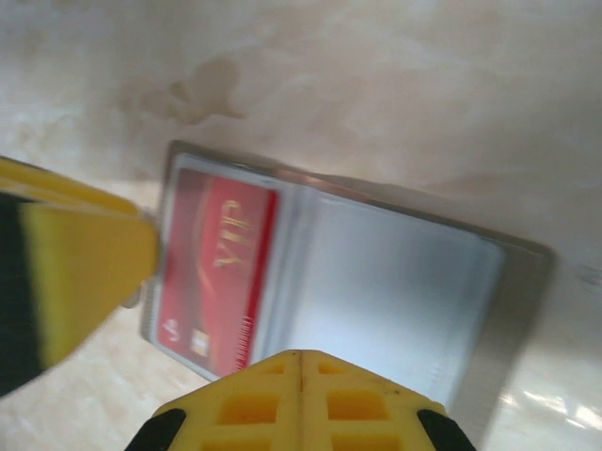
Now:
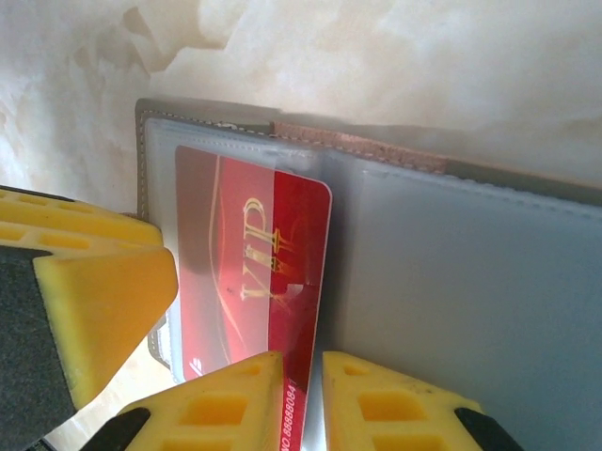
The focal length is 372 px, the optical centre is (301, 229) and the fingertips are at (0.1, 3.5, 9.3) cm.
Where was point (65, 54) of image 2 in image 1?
[108, 101]
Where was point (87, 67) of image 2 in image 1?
[129, 113]
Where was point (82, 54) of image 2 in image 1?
[125, 104]
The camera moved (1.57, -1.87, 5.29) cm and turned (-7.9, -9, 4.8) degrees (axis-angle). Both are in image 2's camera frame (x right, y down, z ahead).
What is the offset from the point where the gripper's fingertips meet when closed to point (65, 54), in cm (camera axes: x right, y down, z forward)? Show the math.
Same point in image 1: (108, 101)
Lens distortion: small
With the camera's turn undone = (108, 101) rotated by (7.9, 9, -4.8) degrees = (157, 66)
Disparity in x = 157 − 65 = 92 px
Pixels from centre = 157 − 301 = -144 px
Depth = (focal length × move right − pixels from centre × move ahead) ÷ disparity = (372 × 1.57 − (-144) × 5.29) ÷ 92 = (584.04 − (-761.76)) ÷ 92 = 1345.8 ÷ 92 = 14.6 cm
Right of the camera ≈ -9.4 cm
Down from the camera ≈ -7.0 cm
Offset = (right, down, depth) − fingertips = (-9.4, -7.0, 14.6) − (0.1, 3.5, 9.3) = (-9.5, -10.5, 5.3) cm
Between the fingers? no
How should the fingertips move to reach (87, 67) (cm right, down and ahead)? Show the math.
Same point in image 1: (129, 113)
Lens distortion: small
With the camera's turn undone = (129, 113) rotated by (7.9, 9, -4.8) degrees = (178, 76)
Disparity in x = 178 − 87 = 91 px
Pixels from centre = 178 − 301 = -123 px
Depth = (focal length × move right − pixels from centre × move ahead) ÷ disparity = (372 × 1.57 − (-123) × 5.29) ÷ 91 = (584.04 − (-650.67)) ÷ 91 = 1234.71 ÷ 91 = 13.6 cm
Right of the camera = (x − centre x) × depth ÷ focal length = (87 − 301) × 13.6 ÷ 372 = -7.8 cm
Down from the camera = (y − centre y) × depth ÷ focal length = (67 − 229) × 13.6 ÷ 372 = -5.9 cm
Offset = (right, down, depth) − fingertips = (-7.8, -5.9, 13.6) − (0.1, 3.5, 9.3) = (-7.9, -9.4, 4.3) cm
Between the fingers? no
